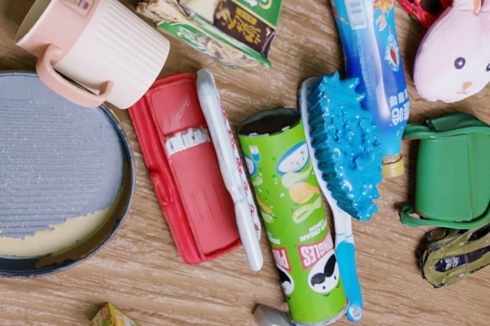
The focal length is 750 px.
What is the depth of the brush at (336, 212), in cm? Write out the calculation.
Edges: (306, 80), (361, 318)
Real span across the line of sight ~ 27.1 cm
Apparent span = sqrt((361 - 306)**2 + (318 - 80)**2) = 244 px
Distance = focal length * real span / apparent span = 750 * 27.1 / 244 = 83.3 cm
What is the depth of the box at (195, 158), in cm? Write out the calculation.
Edges: (187, 73), (253, 270)
Real span across the line of sight ~ 20.5 cm
Apparent span = sqrt((253 - 187)**2 + (270 - 73)**2) = 208 px
Distance = focal length * real span / apparent span = 750 * 20.5 / 208 = 73.9 cm
